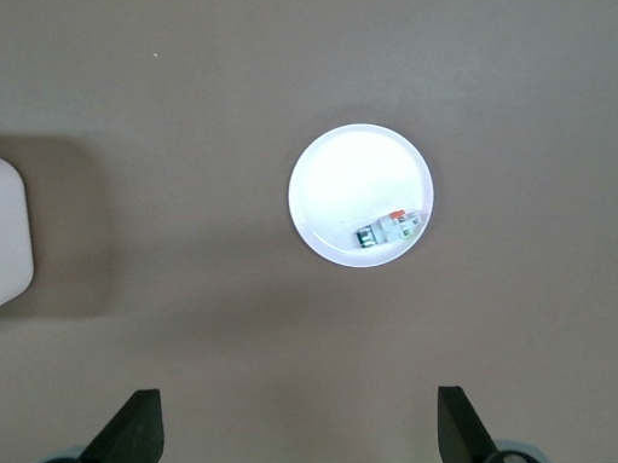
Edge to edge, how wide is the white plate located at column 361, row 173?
Around 186 mm, I'd say.
